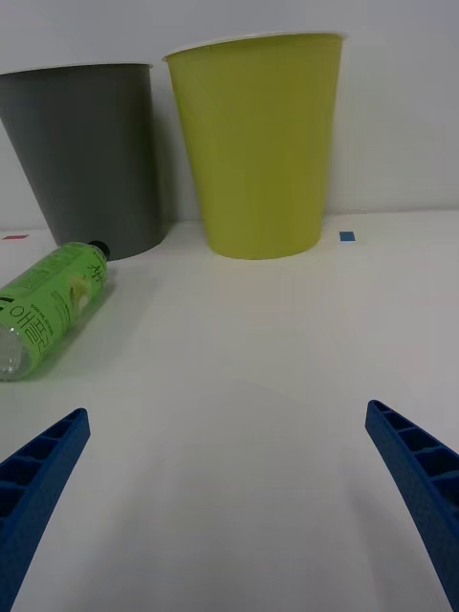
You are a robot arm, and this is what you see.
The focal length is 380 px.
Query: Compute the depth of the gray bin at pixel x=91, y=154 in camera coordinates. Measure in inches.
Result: roughly 17.3 in
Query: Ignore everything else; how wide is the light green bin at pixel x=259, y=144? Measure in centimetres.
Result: roughly 16.9 cm
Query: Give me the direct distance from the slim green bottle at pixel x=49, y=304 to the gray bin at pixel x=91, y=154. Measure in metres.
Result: roughly 0.222 m
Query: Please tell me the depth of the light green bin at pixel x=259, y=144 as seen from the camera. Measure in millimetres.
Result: roughly 394 mm
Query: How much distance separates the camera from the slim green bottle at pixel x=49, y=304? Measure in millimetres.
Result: roughly 308 mm
